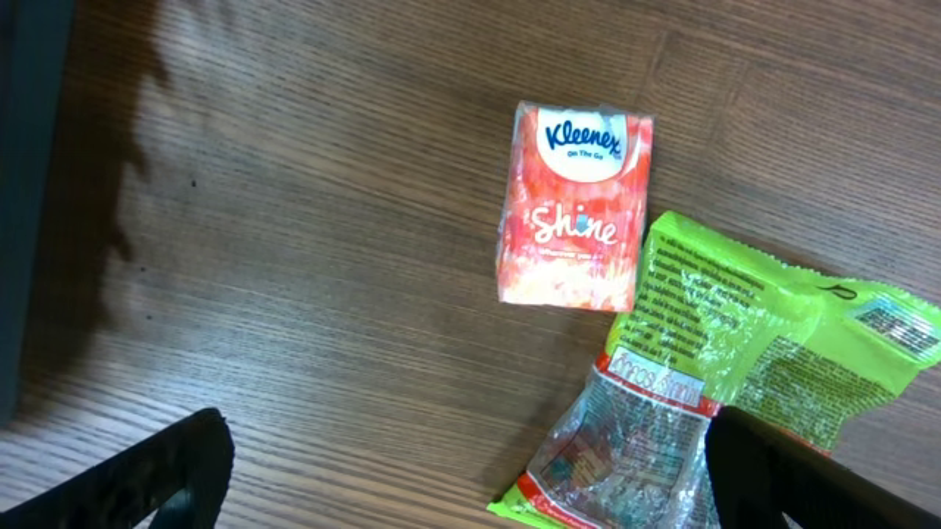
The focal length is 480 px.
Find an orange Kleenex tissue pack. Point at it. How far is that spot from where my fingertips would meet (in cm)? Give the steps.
Where the fingertips would meet: at (466, 434), depth: about 9.5 cm
Orange Kleenex tissue pack: at (578, 206), depth: about 17.4 cm
Forward = object depth - fingertip depth = 17.4 - 9.5 = 7.9 cm
Right of the fingertips: about 4.0 cm
Down from the fingertips: about -5.5 cm
Distance = sqrt(forward^2 + right^2 + down^2) = sqrt(7.9^2 + 4.0^2 + (-5.5)^2) = 10.4 cm
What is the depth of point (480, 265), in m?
0.212
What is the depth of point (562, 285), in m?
0.182
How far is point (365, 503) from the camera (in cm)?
24.0
